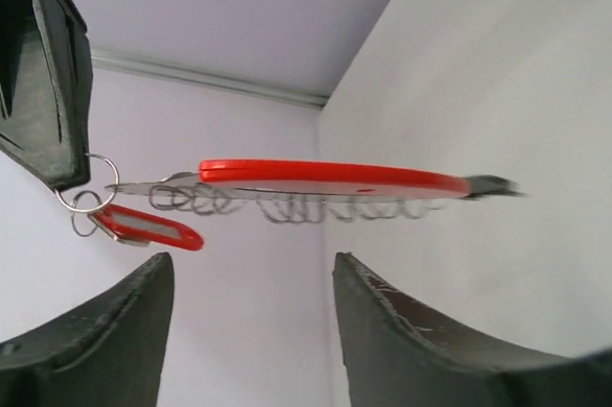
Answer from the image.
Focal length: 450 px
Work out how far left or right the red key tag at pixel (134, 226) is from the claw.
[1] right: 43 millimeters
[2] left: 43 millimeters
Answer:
[2]
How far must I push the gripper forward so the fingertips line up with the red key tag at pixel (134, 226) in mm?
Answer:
16 millimeters
